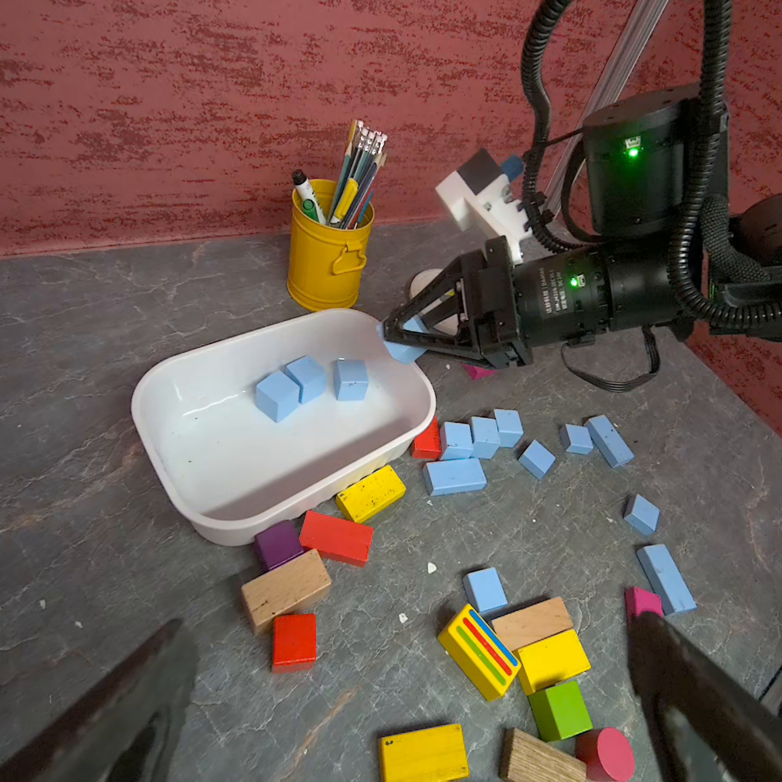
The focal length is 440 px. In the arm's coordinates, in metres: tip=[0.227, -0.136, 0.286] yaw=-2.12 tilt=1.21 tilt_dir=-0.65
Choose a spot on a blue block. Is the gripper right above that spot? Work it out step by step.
Blue block: at (659, 565)
Where the gripper would land: (306, 750)
Gap right in the image: about 0.330 m
Gap up in the image: about 0.142 m
Image right, in the arm's axes = (cos(yaw), sin(yaw)) = (cos(-2.12), sin(-2.12)) = (-0.522, -0.853)
Image up, in the arm's axes = (-sin(yaw), cos(yaw)) = (0.853, -0.522)
Move = gap right * image right + gap up * image up = 0.330 * (-0.522, -0.853) + 0.142 * (0.853, -0.522) = (-0.051, -0.356) m
Target = tip + move = (0.227, -0.136) + (-0.051, -0.356) = (0.176, -0.492) m
Length of the move = sqrt((-0.051)^2 + (-0.356)^2) = 0.360 m
Lined up (within 0.02 m)? 0.360 >= 0.02, so no
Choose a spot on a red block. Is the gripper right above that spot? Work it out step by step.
Red block: at (341, 539)
Where the gripper would land: (306, 750)
Gap right in the image: about 0.008 m
Gap up in the image: about 0.134 m
Image right, in the arm's axes = (cos(yaw), sin(yaw)) = (cos(-2.12), sin(-2.12)) = (-0.522, -0.853)
Image up, in the arm's axes = (-sin(yaw), cos(yaw)) = (0.853, -0.522)
Move = gap right * image right + gap up * image up = 0.008 * (-0.522, -0.853) + 0.134 * (0.853, -0.522) = (0.110, -0.077) m
Target = tip + move = (0.227, -0.136) + (0.110, -0.077) = (0.337, -0.213) m
Length of the move = sqrt(0.110^2 + (-0.077)^2) = 0.134 m
Lined up (within 0.02 m)? 0.134 >= 0.02, so no
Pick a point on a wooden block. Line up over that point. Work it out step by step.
Wooden block: at (281, 593)
Where the gripper would land: (306, 750)
Gap right in the image: about -0.034 m
Gap up in the image: about 0.084 m
Image right, in the arm's axes = (cos(yaw), sin(yaw)) = (cos(-2.12), sin(-2.12)) = (-0.522, -0.853)
Image up, in the arm's axes = (-sin(yaw), cos(yaw)) = (0.853, -0.522)
Move = gap right * image right + gap up * image up = -0.034 * (-0.522, -0.853) + 0.084 * (0.853, -0.522) = (0.089, -0.015) m
Target = tip + move = (0.227, -0.136) + (0.089, -0.015) = (0.316, -0.151) m
Length of the move = sqrt(0.089^2 + (-0.015)^2) = 0.090 m
Lined up to begin with (within 0.02 m)? 0.090 >= 0.02, so no
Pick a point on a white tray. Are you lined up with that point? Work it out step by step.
White tray: at (246, 470)
Where the gripper would land: (306, 750)
Gap right in the image: about -0.083 m
Gap up in the image: about 0.188 m
Image right, in the arm's axes = (cos(yaw), sin(yaw)) = (cos(-2.12), sin(-2.12)) = (-0.522, -0.853)
Image up, in the arm's axes = (-sin(yaw), cos(yaw)) = (0.853, -0.522)
Move = gap right * image right + gap up * image up = -0.083 * (-0.522, -0.853) + 0.188 * (0.853, -0.522) = (0.204, -0.027) m
Target = tip + move = (0.227, -0.136) + (0.204, -0.027) = (0.431, -0.163) m
Length of the move = sqrt(0.204^2 + (-0.027)^2) = 0.206 m
Lined up (within 0.02 m)? 0.206 >= 0.02, so no
